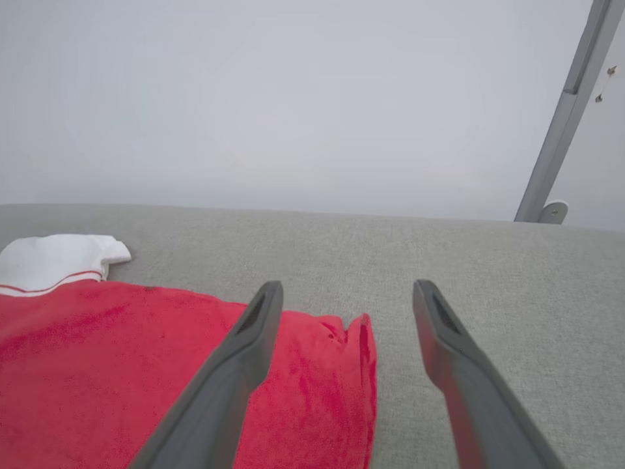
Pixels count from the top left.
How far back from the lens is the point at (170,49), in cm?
48.1
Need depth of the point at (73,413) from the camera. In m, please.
0.245
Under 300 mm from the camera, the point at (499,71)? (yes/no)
No
